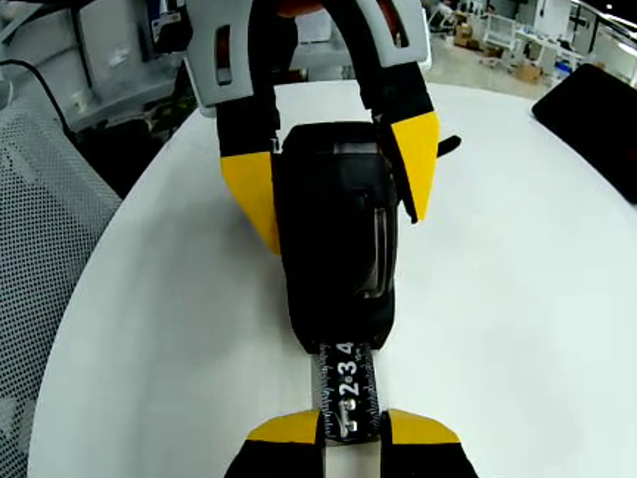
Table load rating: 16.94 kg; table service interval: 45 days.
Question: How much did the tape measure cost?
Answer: The photo doesn't show what the tape measure cost, so I can't tell.

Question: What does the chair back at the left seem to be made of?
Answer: Mesh fabric

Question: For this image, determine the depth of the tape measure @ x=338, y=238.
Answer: Approximately 4.4 inches.

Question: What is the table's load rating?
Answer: The table's load rating is 16.94 kg.

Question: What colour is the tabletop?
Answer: White

